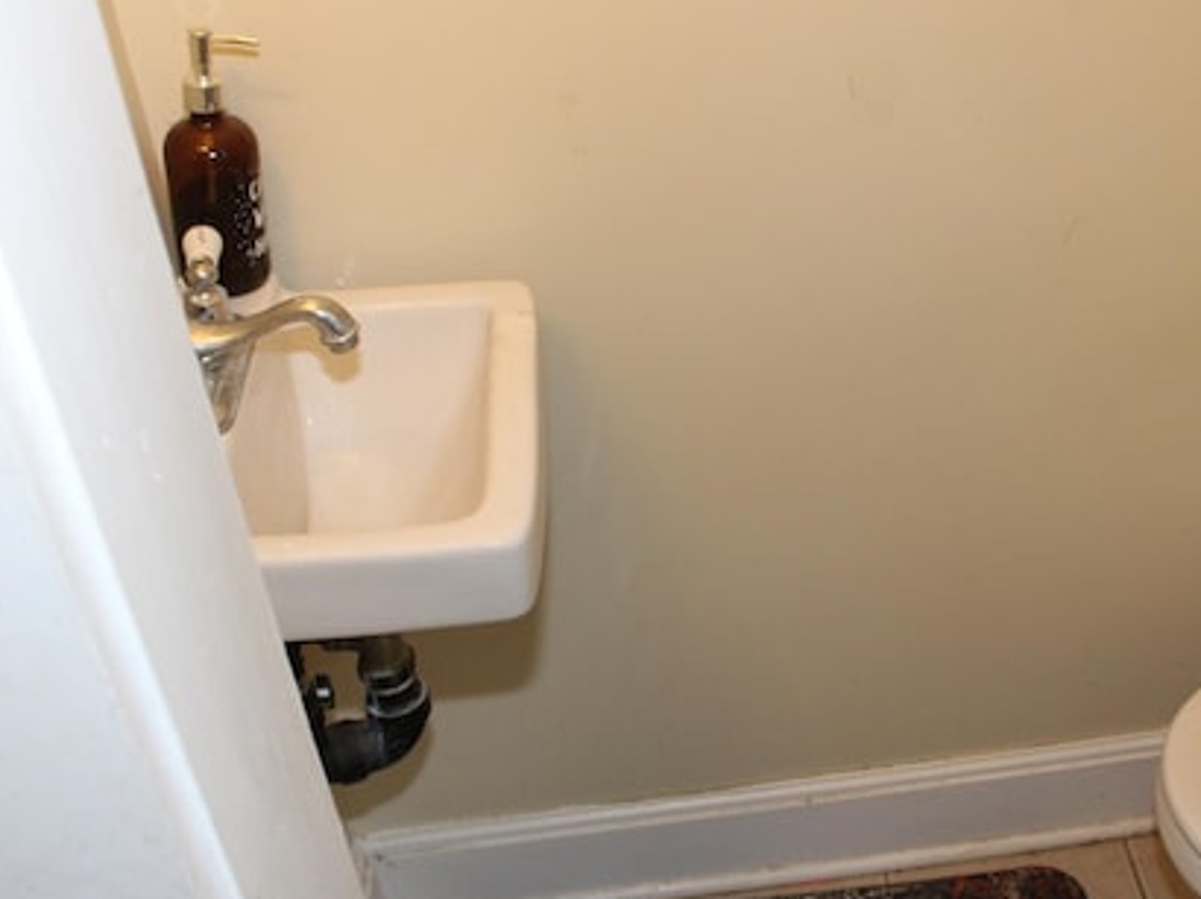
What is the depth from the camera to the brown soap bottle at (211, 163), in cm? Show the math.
Edges: (216, 33), (229, 297)
Real span across the view ≈ 22.1 cm
Span in pixels = √((229 − 216)² + (297 − 33)²) = 264 px
Focal length ≈ 1330 px
Depth = focal length × real span / span in pixels = 1330 × 22.1 / 264 = 111.3 cm
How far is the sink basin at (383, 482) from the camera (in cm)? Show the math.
Edges: (383, 287), (383, 636)
Real span across the view ≈ 31.6 cm
Span in pixels = 636 − 287 = 349 px
Depth = focal length × real span / span in pixels = 1330 × 31.6 / 349 = 120.4 cm
